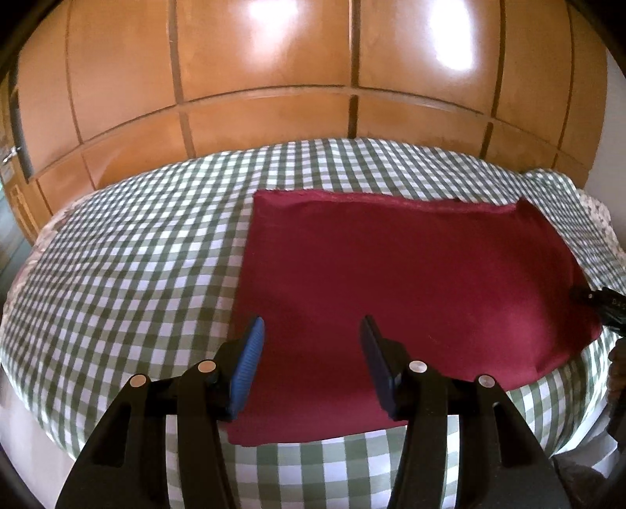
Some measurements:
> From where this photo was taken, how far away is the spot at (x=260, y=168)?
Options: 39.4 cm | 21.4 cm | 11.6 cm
39.4 cm
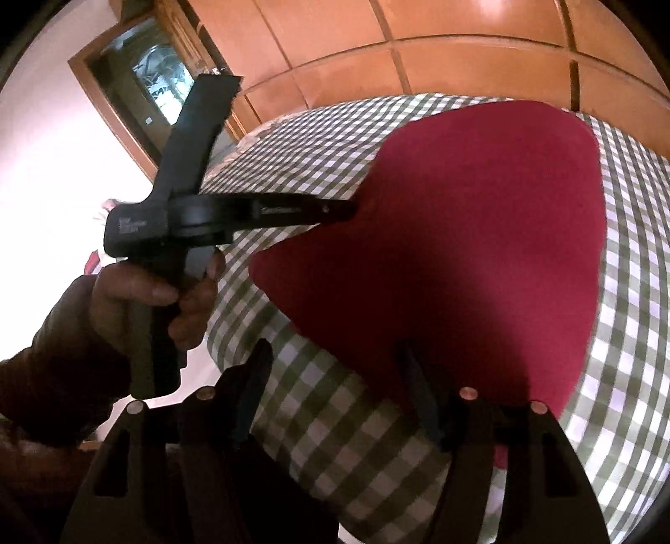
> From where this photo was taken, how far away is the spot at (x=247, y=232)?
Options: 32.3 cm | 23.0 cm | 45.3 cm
32.3 cm
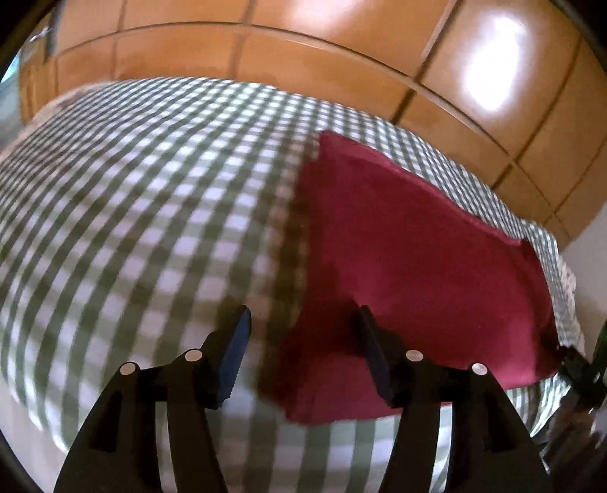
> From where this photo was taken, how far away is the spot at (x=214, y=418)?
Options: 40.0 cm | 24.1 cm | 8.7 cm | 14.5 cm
8.7 cm
